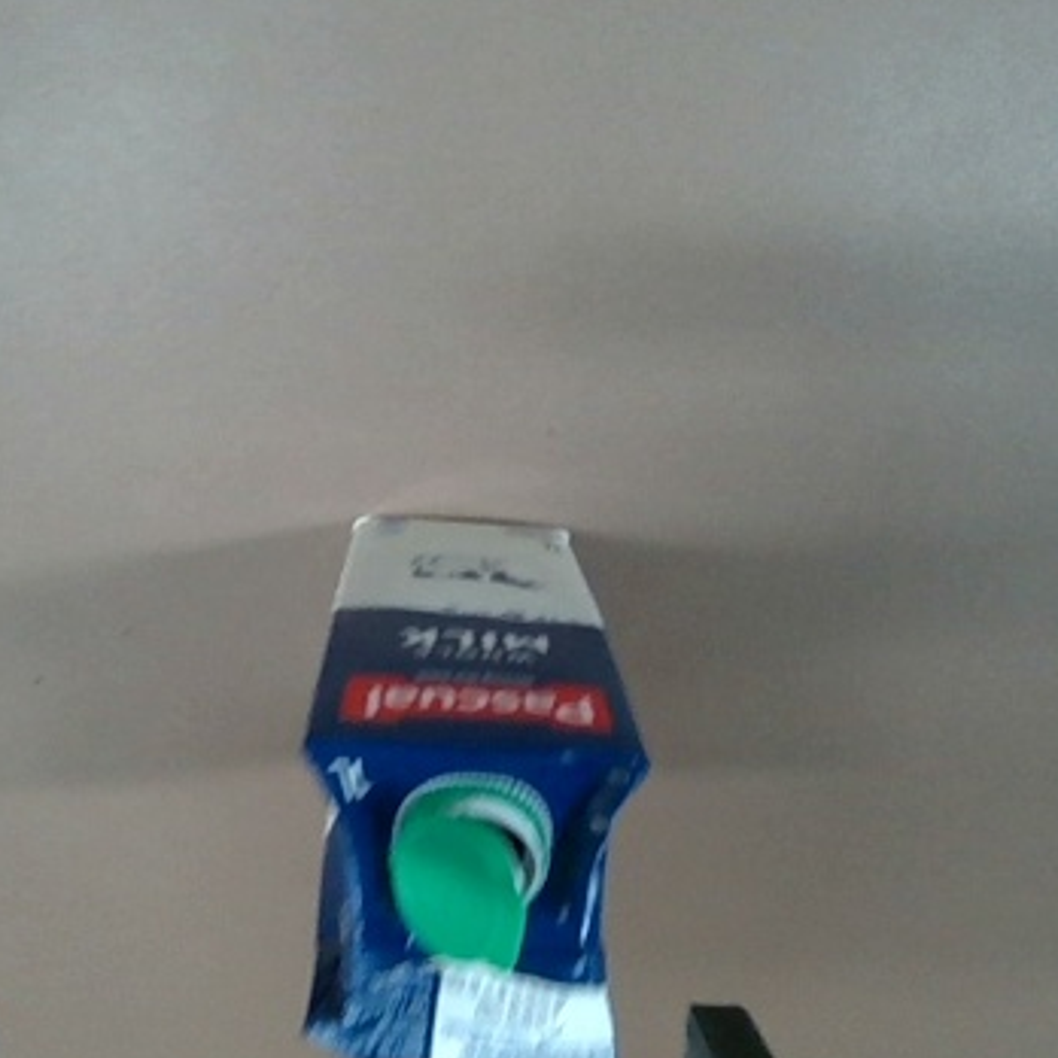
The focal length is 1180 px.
If both sat the same distance from one lamp, which of the green cap at (475, 831) or the milk carton at (475, 749) would cast the smaller shadow? The green cap.
Standing equally far from each, which of the milk carton at (475, 749) or the green cap at (475, 831) would call for the shorter focal length to fill the shot? The milk carton.
